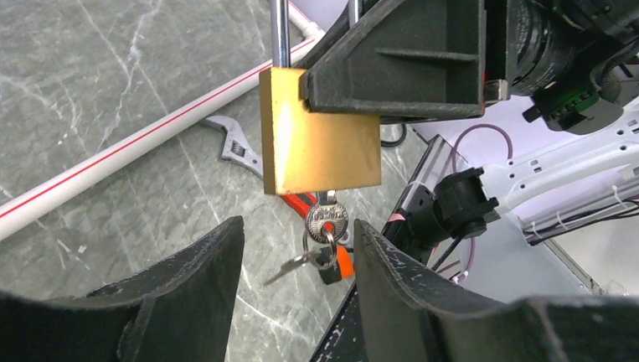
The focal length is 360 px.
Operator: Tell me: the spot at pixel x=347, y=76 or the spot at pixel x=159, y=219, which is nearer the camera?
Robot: The spot at pixel x=347, y=76, by the look of it.
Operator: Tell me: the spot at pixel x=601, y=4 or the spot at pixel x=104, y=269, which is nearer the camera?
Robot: The spot at pixel x=601, y=4, by the look of it.
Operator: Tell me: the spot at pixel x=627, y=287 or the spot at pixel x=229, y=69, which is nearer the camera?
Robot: The spot at pixel x=229, y=69, by the look of it.
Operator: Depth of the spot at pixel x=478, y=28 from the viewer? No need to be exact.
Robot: Its depth is about 15 cm.
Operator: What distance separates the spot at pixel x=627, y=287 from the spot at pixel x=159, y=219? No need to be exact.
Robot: That's roughly 122 cm.
